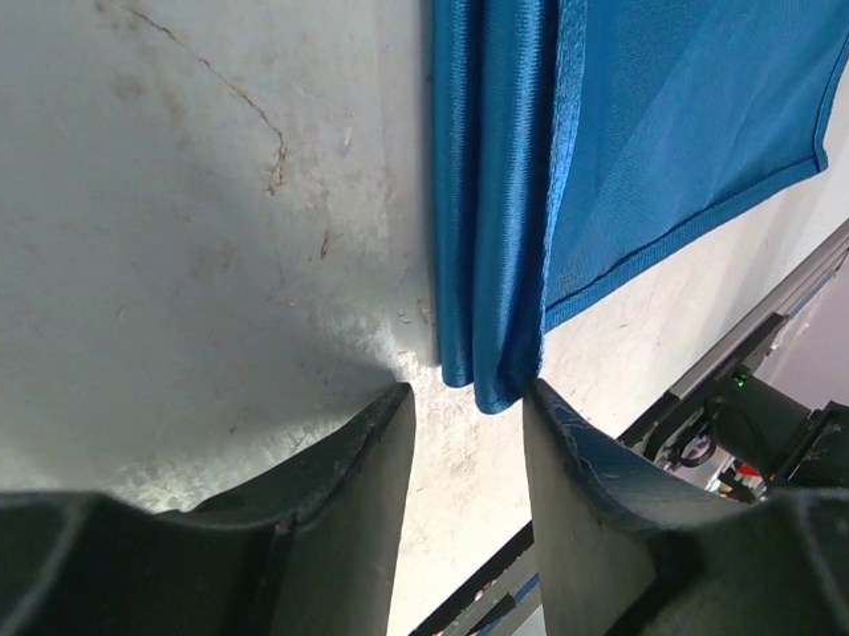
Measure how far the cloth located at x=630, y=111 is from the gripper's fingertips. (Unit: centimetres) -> 8.7
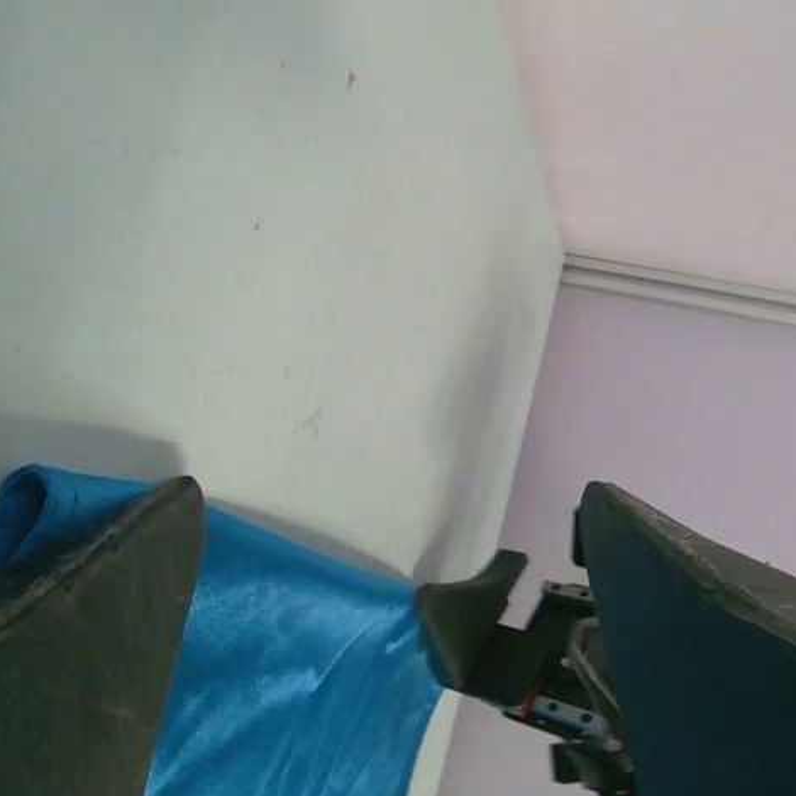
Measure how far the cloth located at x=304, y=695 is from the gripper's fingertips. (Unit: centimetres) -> 13.7
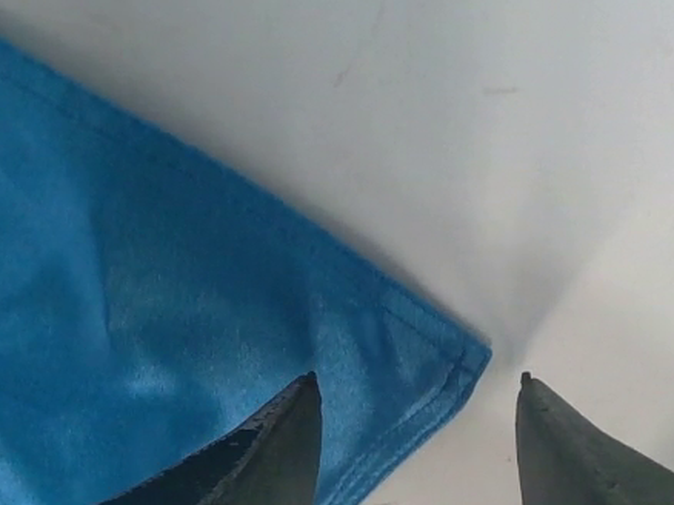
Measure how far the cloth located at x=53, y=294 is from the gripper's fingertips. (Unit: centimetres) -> 8.3
